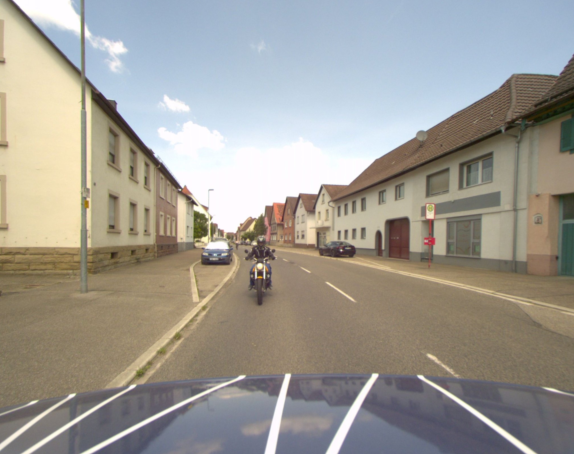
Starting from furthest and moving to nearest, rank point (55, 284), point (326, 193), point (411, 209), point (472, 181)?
1. point (326, 193)
2. point (411, 209)
3. point (472, 181)
4. point (55, 284)

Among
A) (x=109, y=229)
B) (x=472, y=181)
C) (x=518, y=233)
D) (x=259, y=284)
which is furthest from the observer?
(x=472, y=181)

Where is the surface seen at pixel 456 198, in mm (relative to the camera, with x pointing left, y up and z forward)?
(-8775, 1431, 13408)

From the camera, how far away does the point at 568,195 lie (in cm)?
896

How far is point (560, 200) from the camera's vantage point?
9.33 metres

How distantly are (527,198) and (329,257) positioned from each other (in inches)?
546

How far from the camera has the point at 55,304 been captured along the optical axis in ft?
19.5

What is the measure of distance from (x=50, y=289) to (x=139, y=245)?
752cm

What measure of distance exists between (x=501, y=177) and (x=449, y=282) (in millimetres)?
5796

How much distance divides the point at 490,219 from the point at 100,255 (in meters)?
16.8

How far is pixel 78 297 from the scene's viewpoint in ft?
20.8

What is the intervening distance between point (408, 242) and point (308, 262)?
7.10 m

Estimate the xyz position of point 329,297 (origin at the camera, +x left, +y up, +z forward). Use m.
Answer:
(-1.23, -2.01, 7.23)

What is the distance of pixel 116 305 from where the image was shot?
6108 mm

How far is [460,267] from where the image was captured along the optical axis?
1284 centimetres

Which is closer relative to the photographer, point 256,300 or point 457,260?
point 256,300

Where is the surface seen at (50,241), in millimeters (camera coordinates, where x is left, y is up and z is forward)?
(8654, -561, 9479)

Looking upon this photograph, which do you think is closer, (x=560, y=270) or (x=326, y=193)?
(x=560, y=270)

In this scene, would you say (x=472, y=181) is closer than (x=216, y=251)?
Yes

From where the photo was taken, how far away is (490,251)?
11.4 metres

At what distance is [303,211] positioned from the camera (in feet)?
146

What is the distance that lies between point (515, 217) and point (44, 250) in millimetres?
18152

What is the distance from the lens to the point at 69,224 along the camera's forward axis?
966cm
